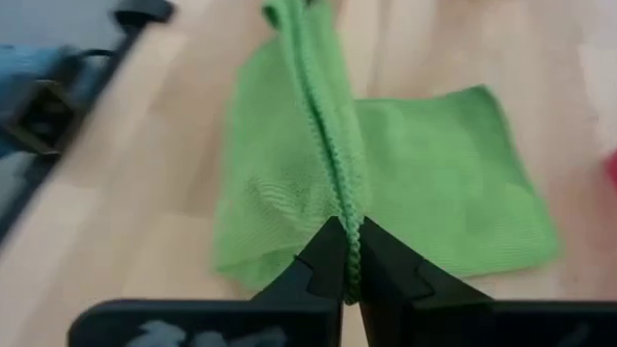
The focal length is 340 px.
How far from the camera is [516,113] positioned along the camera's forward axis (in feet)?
0.935

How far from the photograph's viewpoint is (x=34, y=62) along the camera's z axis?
0.250 m

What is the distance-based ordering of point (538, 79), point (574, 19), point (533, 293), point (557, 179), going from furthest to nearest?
1. point (574, 19)
2. point (538, 79)
3. point (557, 179)
4. point (533, 293)

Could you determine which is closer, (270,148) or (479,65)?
(270,148)

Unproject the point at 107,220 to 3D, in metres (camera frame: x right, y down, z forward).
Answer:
(-0.144, 0.034, 0.242)

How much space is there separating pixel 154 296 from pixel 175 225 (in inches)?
1.89

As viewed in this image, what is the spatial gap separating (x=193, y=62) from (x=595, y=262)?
1.166 ft

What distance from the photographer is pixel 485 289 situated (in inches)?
8.68

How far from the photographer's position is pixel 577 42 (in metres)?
0.324

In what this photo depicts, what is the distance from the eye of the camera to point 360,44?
0.322 meters

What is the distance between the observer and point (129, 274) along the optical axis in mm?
225

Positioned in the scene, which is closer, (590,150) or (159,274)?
(159,274)

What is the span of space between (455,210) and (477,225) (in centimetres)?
1.8

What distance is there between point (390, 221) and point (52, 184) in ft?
0.833

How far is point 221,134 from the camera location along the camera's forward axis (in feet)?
0.902

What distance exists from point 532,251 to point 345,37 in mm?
241

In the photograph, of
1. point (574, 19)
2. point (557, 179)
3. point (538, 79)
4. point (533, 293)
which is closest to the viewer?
point (533, 293)

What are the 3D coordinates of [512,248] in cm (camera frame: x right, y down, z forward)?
(14.3, 5.3, 23.2)

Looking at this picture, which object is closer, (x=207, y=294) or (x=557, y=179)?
(x=207, y=294)

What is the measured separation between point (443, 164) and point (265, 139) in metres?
0.141

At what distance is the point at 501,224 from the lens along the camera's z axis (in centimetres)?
24.1

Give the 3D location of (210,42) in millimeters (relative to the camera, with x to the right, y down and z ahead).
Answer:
(-94, -126, 323)

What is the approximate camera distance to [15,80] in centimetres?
23.1
